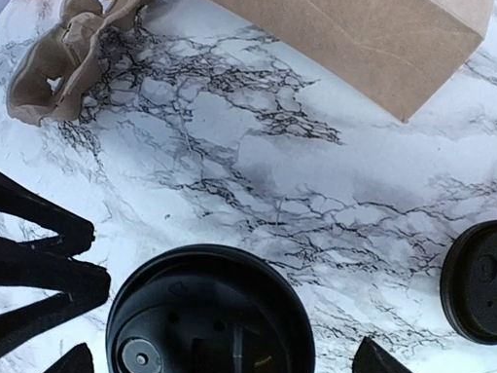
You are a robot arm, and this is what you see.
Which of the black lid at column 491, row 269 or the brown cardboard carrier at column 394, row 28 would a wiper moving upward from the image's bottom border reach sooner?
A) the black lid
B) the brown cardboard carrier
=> A
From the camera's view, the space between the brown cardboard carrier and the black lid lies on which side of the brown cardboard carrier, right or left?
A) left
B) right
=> B
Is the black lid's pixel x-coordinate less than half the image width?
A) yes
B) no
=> B
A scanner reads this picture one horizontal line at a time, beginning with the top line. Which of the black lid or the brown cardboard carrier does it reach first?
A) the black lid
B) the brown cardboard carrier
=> B
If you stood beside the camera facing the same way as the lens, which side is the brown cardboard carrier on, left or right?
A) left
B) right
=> B
